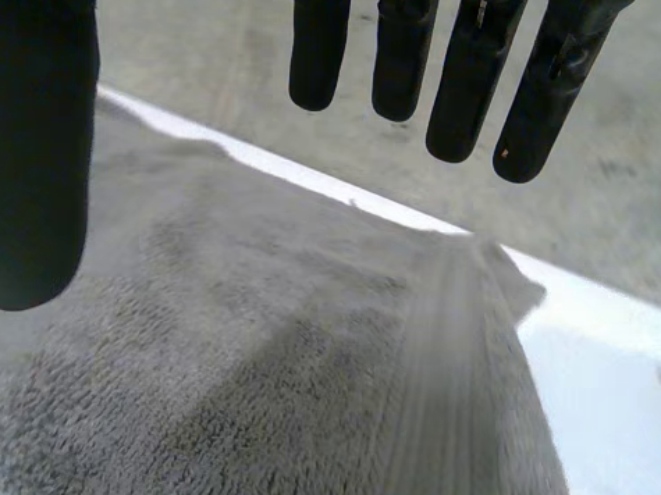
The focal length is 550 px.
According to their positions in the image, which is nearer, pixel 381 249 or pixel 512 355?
pixel 512 355

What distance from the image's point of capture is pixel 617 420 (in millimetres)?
274

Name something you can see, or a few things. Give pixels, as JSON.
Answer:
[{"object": "towel", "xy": [291, 380]}]

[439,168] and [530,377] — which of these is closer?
[530,377]

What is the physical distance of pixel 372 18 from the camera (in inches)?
22.20

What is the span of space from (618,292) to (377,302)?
13.35 inches

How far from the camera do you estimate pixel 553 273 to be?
0.526 metres

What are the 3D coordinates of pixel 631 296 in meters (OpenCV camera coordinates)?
(0.291, 0.048, 0.537)

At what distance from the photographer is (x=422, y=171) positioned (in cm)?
58.4

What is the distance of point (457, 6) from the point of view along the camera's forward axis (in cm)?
53.3

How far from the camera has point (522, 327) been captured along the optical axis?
35.6 centimetres

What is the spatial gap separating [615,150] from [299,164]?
12.52 inches

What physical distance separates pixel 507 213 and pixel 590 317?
168mm

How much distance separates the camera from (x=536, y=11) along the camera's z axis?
20.20 inches

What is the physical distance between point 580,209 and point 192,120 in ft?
1.447

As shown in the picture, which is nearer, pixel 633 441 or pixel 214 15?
pixel 633 441

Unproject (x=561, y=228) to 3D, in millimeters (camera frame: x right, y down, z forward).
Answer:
(230, -19, 553)

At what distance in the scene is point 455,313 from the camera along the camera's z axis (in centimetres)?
33.6
